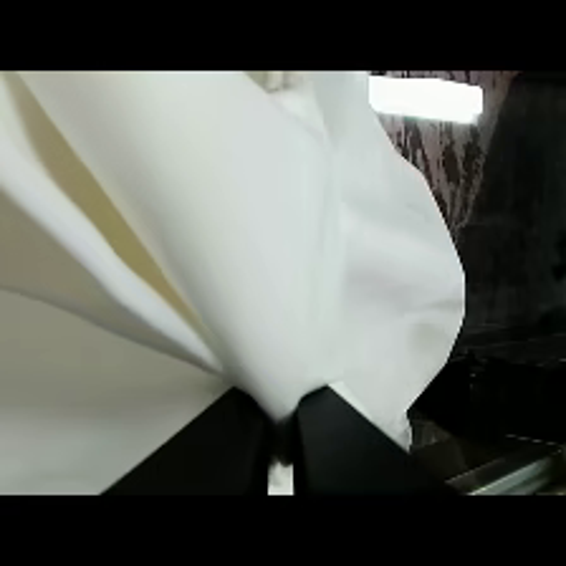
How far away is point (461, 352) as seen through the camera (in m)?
0.575

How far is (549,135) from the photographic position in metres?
0.629

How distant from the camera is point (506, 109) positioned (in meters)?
0.581

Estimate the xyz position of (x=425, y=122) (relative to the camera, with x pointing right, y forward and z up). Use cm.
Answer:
(13.7, 51.5, 14.5)

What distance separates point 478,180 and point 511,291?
0.125 meters

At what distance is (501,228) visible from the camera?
23.43 inches

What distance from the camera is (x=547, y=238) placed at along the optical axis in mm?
645

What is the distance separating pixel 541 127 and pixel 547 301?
0.603ft

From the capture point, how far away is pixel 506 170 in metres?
0.590

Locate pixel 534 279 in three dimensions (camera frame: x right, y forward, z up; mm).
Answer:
(284, 637, 14)

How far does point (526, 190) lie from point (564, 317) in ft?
0.527

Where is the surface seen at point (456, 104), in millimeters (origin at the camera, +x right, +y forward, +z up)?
(169, 535, 166)

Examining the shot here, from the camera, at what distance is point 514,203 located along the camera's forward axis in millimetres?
603

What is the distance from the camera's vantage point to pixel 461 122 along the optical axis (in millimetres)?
543

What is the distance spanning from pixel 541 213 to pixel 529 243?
37 millimetres

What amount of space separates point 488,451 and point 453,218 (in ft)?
0.815

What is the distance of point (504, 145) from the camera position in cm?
58.4

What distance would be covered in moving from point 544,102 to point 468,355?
27.1 cm
